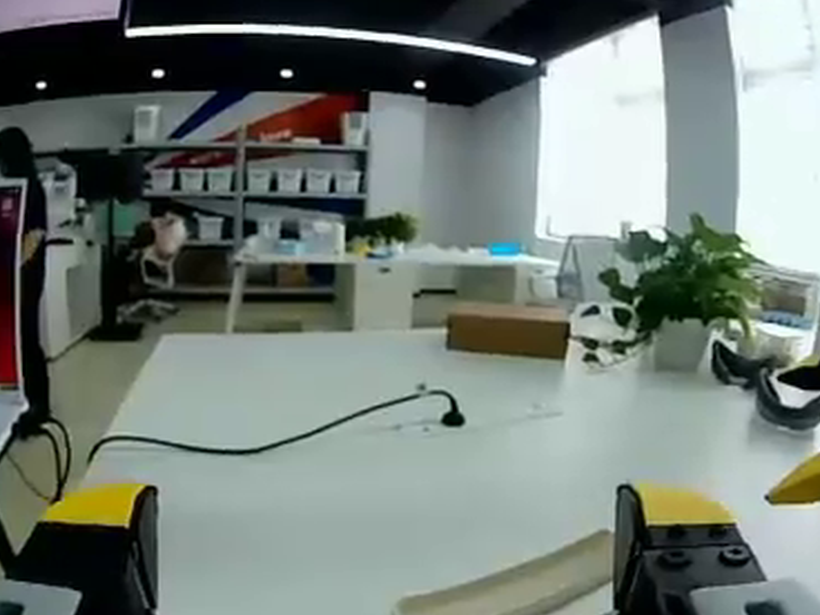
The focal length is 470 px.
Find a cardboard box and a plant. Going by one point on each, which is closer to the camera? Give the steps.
Cardboard box: at (477, 326), depth ≈ 113.5 cm
Plant: at (691, 275), depth ≈ 97.7 cm
Depths: 97.7 < 113.5
Closer to the camera: plant
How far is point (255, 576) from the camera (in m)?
0.36
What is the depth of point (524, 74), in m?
5.22
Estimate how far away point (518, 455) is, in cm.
62.8
